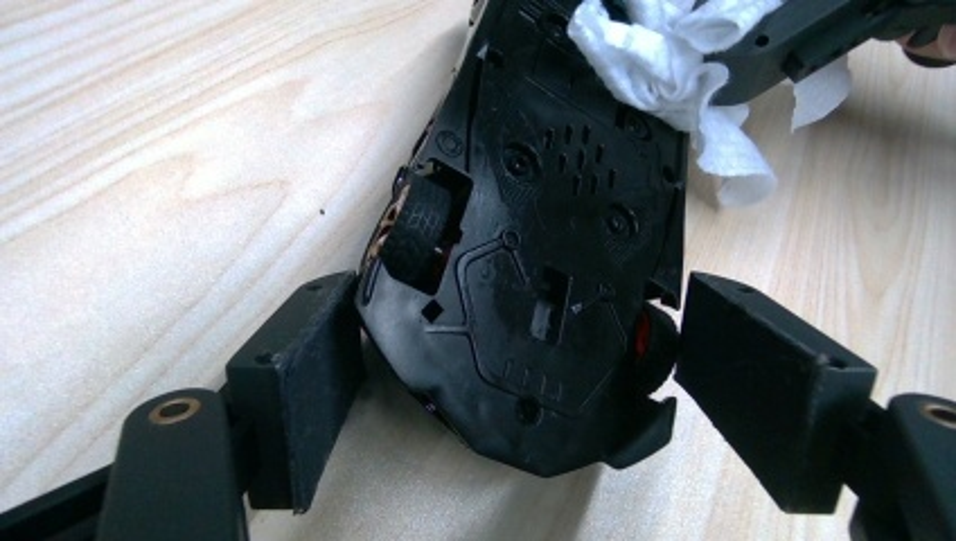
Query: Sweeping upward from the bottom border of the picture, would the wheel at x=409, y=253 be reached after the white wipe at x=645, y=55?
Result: No.
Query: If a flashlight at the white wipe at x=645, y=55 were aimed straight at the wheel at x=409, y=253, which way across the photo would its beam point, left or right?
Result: Left.
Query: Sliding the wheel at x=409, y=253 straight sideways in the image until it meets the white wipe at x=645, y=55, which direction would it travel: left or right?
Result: Right.
